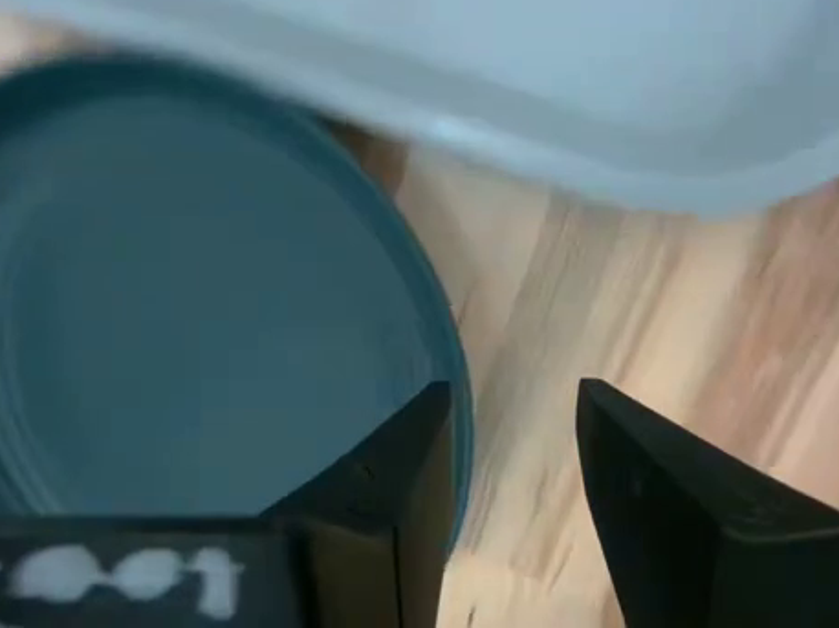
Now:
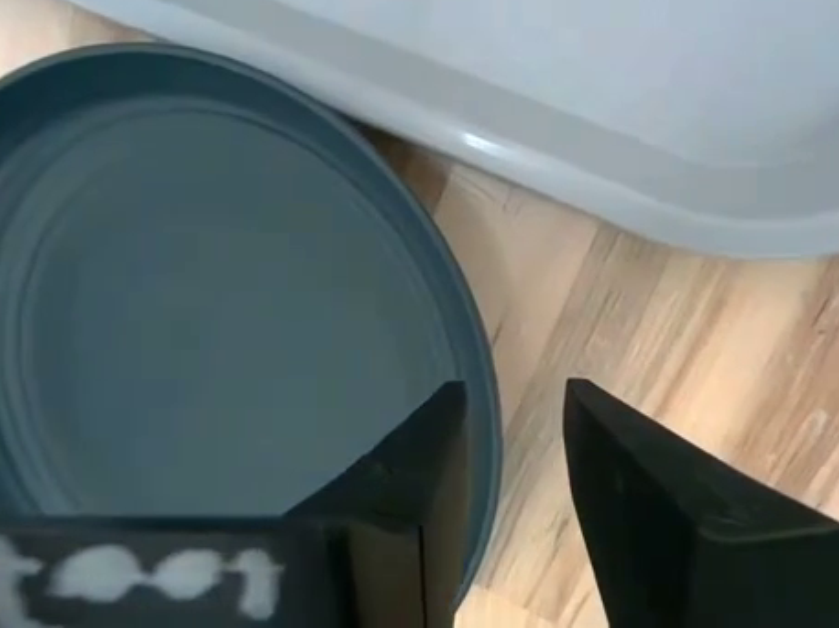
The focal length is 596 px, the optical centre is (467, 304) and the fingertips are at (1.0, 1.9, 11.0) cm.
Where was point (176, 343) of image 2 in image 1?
[157, 339]
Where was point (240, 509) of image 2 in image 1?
[220, 507]
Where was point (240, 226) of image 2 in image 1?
[214, 224]
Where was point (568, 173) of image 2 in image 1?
[531, 152]
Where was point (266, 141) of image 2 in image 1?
[237, 143]
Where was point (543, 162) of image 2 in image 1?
[508, 144]
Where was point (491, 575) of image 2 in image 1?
[476, 541]
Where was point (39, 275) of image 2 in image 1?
[16, 277]
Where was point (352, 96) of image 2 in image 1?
[326, 96]
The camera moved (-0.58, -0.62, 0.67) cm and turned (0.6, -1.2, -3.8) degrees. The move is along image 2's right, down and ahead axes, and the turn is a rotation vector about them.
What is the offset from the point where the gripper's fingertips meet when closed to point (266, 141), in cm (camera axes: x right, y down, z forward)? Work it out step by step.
Same point in image 1: (237, 143)
Lens distortion: small
Without the rotation = (237, 143) rotated by (-0.6, 1.2, 3.8) degrees = (263, 137)
Disparity in y = 137 - 141 = -4 px, too small to triangulate
Depth by eye ≈ 15.4 cm
Right of the camera = (x - centre x) × depth / focal length = (266 - 467) × 15.4 / 596 = -5.2 cm
Down from the camera = (y - centre y) × depth / focal length = (141 - 304) × 15.4 / 596 = -4.2 cm
From the fingertips = (right, down, depth) - fingertips = (-5.2, -4.2, 15.4) - (1.0, 1.9, 11.0) = (-6.2, -6.1, 4.4) cm
If I closed now, would that point be between the fingertips? no
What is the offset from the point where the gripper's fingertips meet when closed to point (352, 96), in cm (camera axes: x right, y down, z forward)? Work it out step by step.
Same point in image 1: (326, 96)
Lens distortion: small
Without the rotation = (326, 96) rotated by (-0.6, 1.2, 3.8) degrees = (353, 95)
Disparity in x = 353 - 352 = 1 px, too small to triangulate
Depth by eye ≈ 14.6 cm
Right of the camera = (x - centre x) × depth / focal length = (352 - 467) × 14.6 / 596 = -2.8 cm
Down from the camera = (y - centre y) × depth / focal length = (96 - 304) × 14.6 / 596 = -5.1 cm
From the fingertips = (right, down, depth) - fingertips = (-2.8, -5.1, 14.6) - (1.0, 1.9, 11.0) = (-3.8, -7.0, 3.6) cm
If I closed now, would that point be between the fingertips? no
